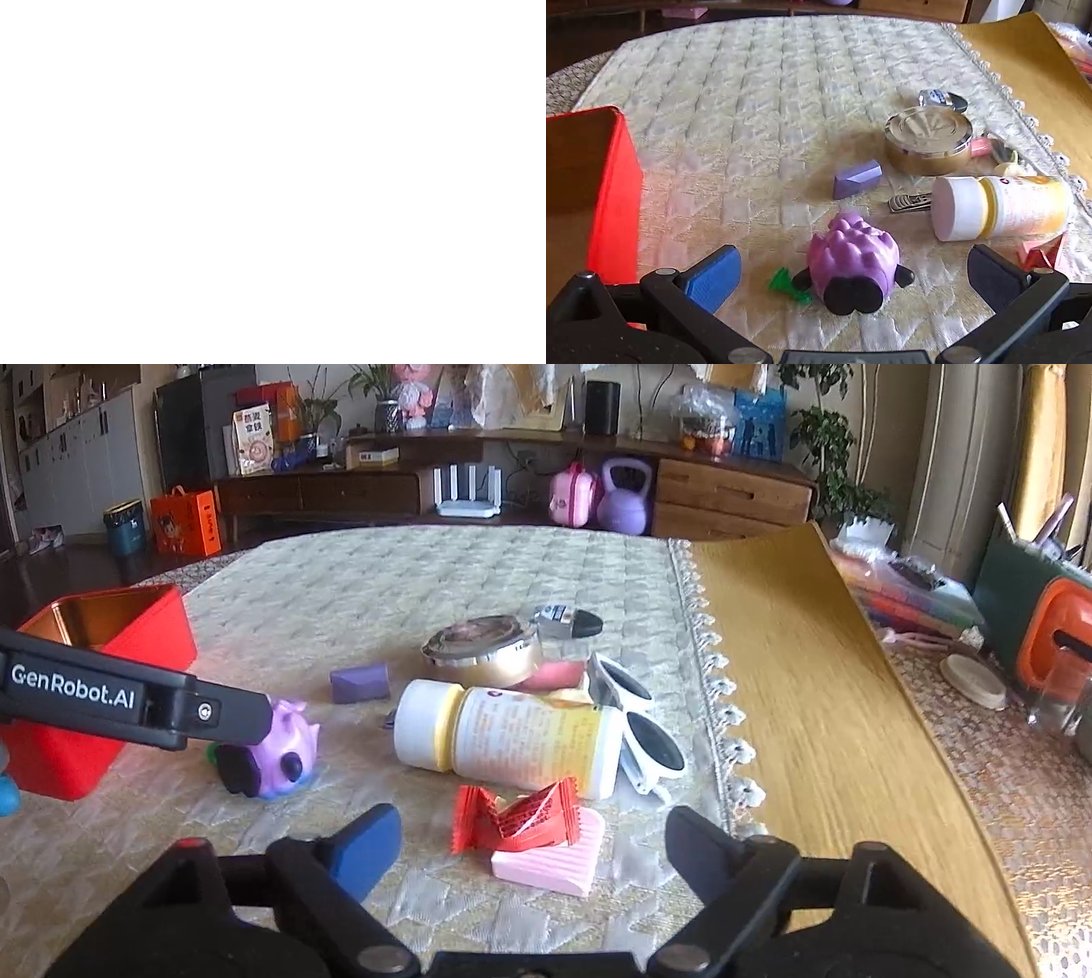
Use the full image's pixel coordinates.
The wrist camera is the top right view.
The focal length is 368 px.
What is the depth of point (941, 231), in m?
0.245
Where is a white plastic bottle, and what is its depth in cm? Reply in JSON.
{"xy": [1001, 207], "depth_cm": 23.2}
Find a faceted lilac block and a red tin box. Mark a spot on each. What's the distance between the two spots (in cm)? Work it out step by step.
Faceted lilac block: at (857, 179), depth ~ 26.8 cm
Red tin box: at (615, 187), depth ~ 19.2 cm
Gap in the image plane ~ 15.1 cm
Depth gap = 26.8 - 19.2 = 7.6 cm
Distance = sqrt(gap in the image plane**2 + depth gap**2) = sqrt(15.1**2 + 7.6**2) = 16.9 cm
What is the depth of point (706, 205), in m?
0.255
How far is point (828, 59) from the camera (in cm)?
44.6
